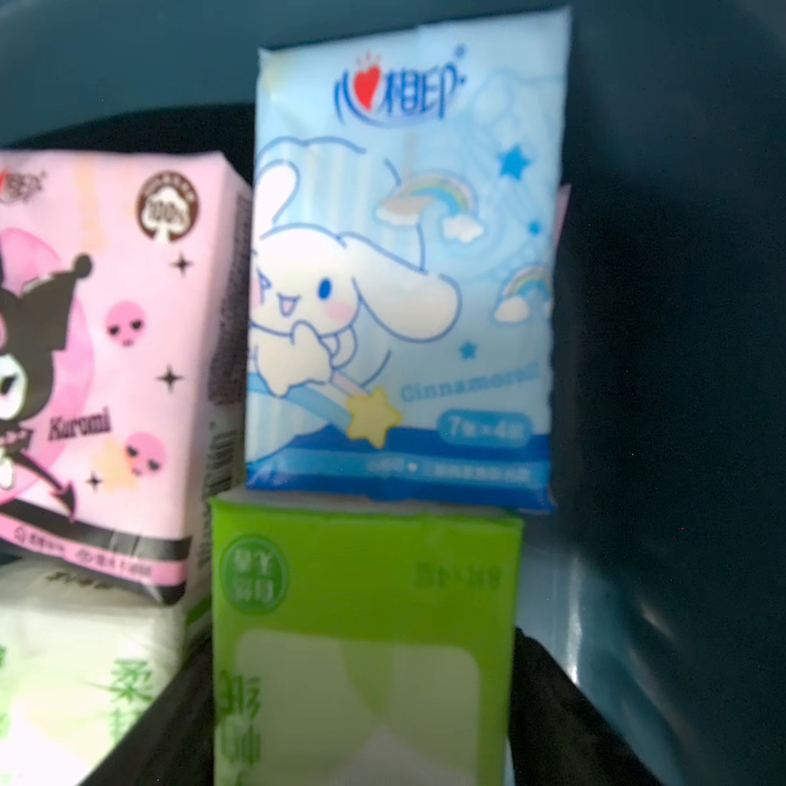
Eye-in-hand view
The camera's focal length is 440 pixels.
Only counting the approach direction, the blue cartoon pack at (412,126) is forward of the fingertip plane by 2.1 cm.
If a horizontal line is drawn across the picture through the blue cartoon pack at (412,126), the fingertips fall below it.
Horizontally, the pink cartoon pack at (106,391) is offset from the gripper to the left.
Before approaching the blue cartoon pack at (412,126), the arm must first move 0.7 cm right and 9.3 cm up.
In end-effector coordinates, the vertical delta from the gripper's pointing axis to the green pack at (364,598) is 3.0 cm up.
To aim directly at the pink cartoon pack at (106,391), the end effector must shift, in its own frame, up.
